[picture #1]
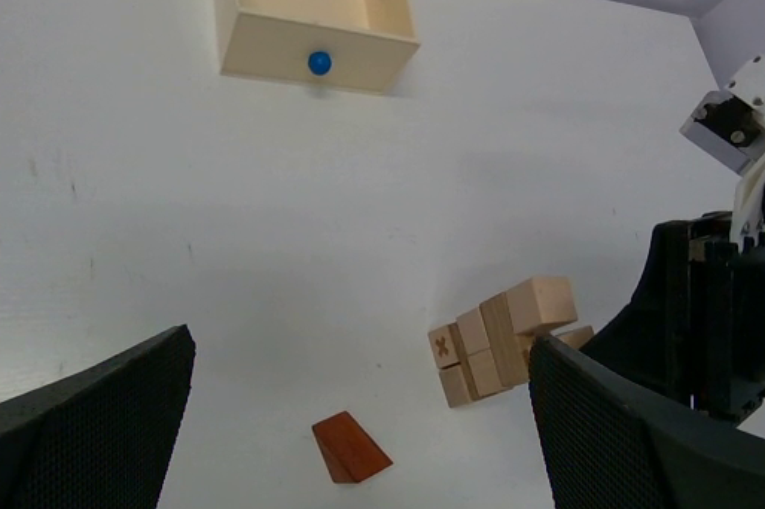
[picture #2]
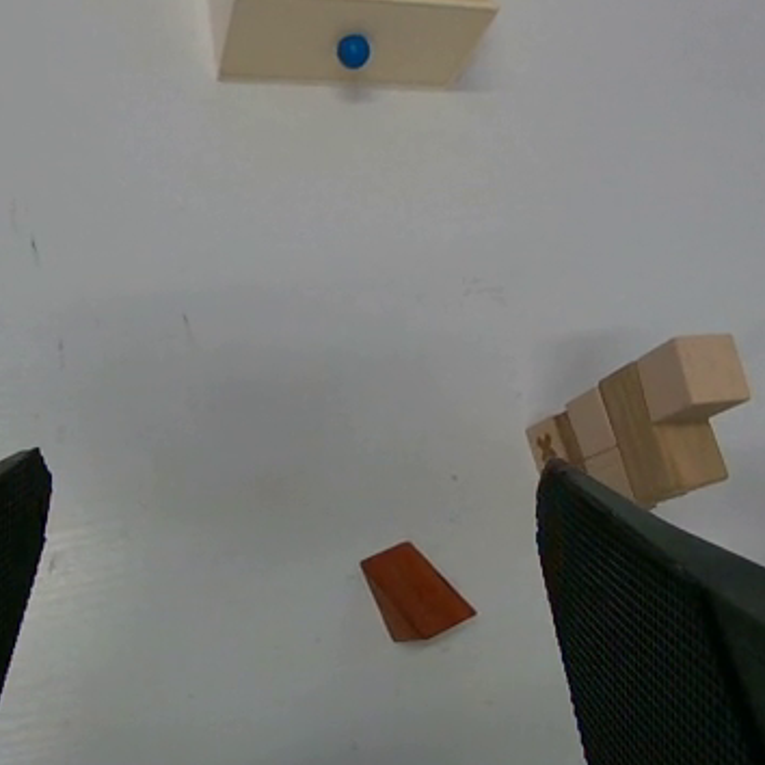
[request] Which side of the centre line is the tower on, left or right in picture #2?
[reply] right
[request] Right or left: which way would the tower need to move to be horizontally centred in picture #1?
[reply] left
